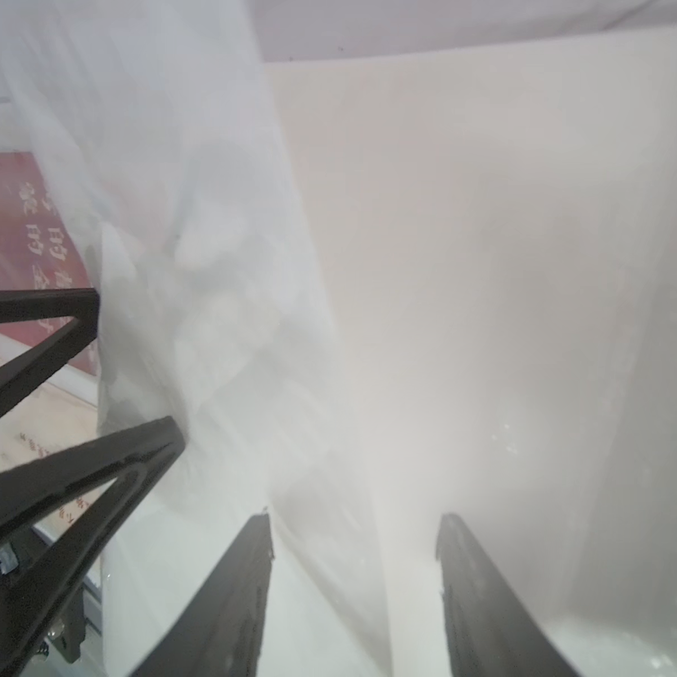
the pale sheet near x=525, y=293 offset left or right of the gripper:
0.040 m right
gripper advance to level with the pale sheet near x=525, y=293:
0.020 m
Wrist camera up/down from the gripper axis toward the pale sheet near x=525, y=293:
up
